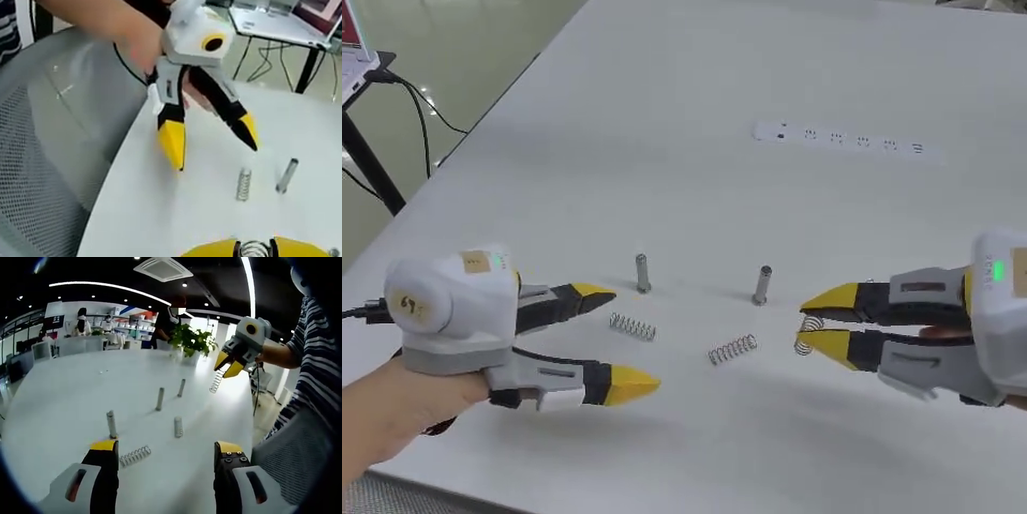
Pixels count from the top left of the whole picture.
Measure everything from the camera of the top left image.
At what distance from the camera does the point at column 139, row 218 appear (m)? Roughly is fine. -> About 0.27 metres.
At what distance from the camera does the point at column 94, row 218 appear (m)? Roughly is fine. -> About 0.26 metres.
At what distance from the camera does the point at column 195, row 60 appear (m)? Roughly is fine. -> About 0.28 metres.
